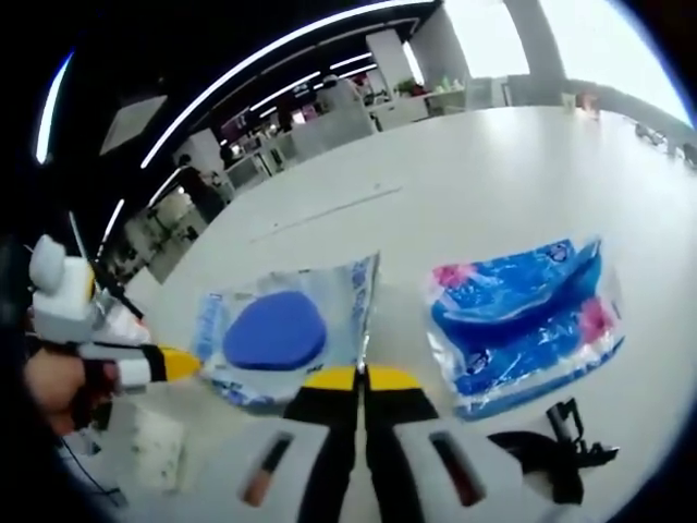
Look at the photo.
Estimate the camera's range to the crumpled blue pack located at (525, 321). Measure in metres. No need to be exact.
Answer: 0.11 metres
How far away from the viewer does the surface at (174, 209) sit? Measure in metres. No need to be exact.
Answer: 3.80 metres
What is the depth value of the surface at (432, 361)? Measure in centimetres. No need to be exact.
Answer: 13 centimetres
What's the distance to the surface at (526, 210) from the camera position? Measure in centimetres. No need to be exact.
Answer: 19 centimetres
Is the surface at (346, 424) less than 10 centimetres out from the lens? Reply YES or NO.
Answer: YES
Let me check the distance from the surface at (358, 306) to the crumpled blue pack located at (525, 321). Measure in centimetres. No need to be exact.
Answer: 12 centimetres
